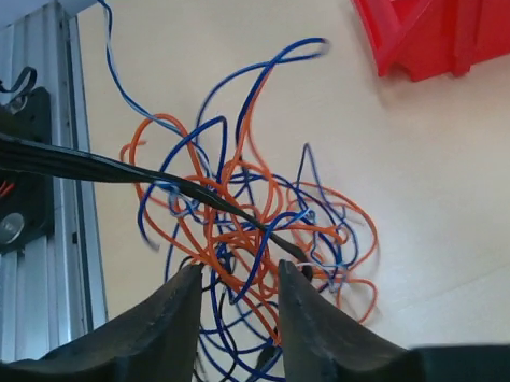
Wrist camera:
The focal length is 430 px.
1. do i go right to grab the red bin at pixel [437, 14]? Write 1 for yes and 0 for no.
1
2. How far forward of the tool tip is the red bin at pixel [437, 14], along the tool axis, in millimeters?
173
